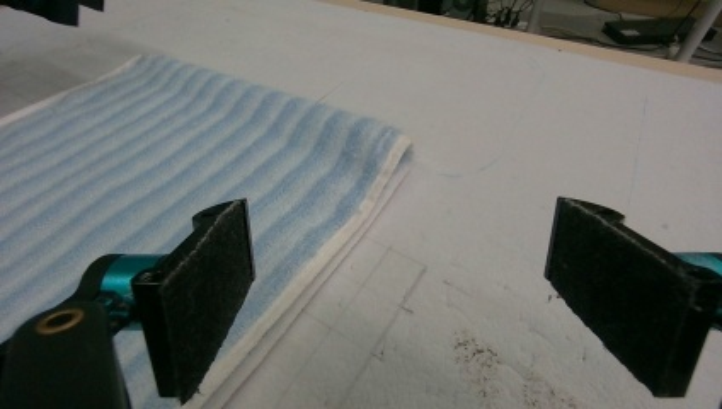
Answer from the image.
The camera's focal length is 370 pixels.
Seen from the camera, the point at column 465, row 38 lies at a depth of 13.5 inches.
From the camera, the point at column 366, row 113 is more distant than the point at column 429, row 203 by 2.4 inches.
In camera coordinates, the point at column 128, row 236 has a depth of 7.4 inches.
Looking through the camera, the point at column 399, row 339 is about 5.9 inches away.
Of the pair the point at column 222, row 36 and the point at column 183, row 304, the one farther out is the point at column 222, row 36.
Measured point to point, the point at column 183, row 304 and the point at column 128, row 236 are 5.8 inches apart.
